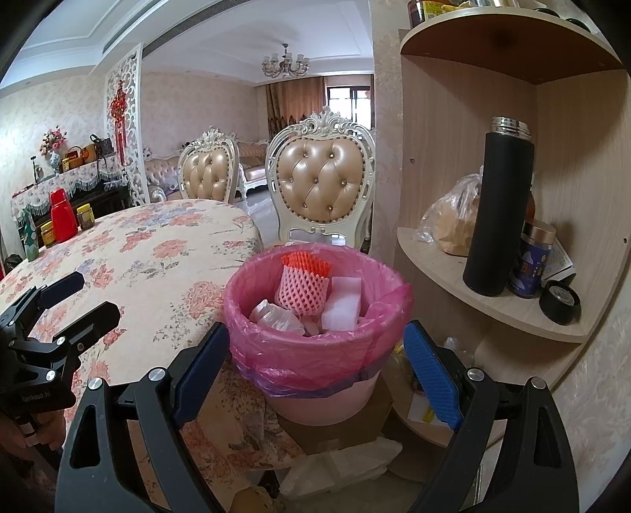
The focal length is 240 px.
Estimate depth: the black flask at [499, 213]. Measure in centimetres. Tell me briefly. In camera coordinates, the black flask at [499, 213] has a depth of 22 centimetres.
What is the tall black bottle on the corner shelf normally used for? Carrying drinks
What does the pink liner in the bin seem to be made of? It seems to be made of thin plastic.
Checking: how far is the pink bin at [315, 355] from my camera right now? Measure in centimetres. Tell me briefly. The pink bin at [315, 355] is at a depth of 22 centimetres.
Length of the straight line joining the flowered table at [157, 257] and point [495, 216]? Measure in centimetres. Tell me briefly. Measured point to point, the flowered table at [157, 257] and point [495, 216] are 59 centimetres apart.
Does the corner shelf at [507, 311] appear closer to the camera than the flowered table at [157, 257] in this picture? Yes.
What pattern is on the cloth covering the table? It has a floral pattern with pinkish flowers on a cream background.
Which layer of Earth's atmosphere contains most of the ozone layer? The stratosphere
